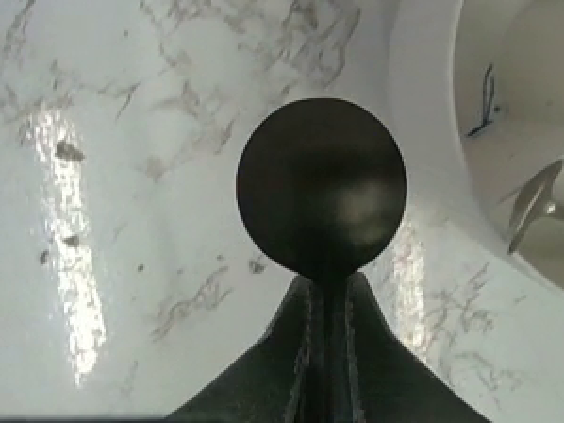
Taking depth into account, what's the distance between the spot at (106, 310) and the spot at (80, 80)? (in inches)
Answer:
Around 3.5 inches
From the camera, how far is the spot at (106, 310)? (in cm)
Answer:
Around 29.3 centimetres
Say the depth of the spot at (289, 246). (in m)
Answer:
Around 0.136 metres
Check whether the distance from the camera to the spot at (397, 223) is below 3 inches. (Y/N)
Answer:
N
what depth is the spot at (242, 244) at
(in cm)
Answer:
Around 29.5 centimetres
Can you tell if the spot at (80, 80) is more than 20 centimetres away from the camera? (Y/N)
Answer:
Y
